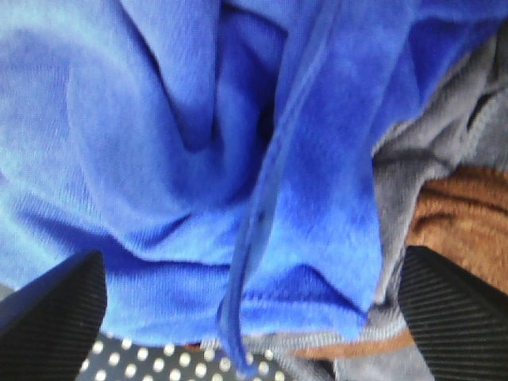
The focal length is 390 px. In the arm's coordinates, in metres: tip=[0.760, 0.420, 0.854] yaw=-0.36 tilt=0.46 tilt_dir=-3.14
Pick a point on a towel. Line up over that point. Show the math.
Towel: at (187, 139)
Spot straight below the gripper: (258, 266)
Offset right in the image ≈ -0.036 m
Offset up in the image ≈ 0.028 m
Image right, in the arm's axes = (cos(yaw), sin(yaw)) = (cos(-0.36), sin(-0.36)) = (0.936, -0.352)
Image up, in the arm's axes = (-sin(yaw), cos(yaw)) = (0.352, 0.936)
Move = offset right * image right + offset up * image up = -0.036 * (0.936, -0.352) + 0.028 * (0.352, 0.936) = (-0.024, 0.039) m
Goal = tip + move = (0.760, 0.420) + (-0.024, 0.039) = (0.736, 0.459) m
Length of the move = sqrt((-0.024)^2 + 0.039^2) = 0.046 m
Already lined up (within 0.02 m)? 0.046 >= 0.02, so no
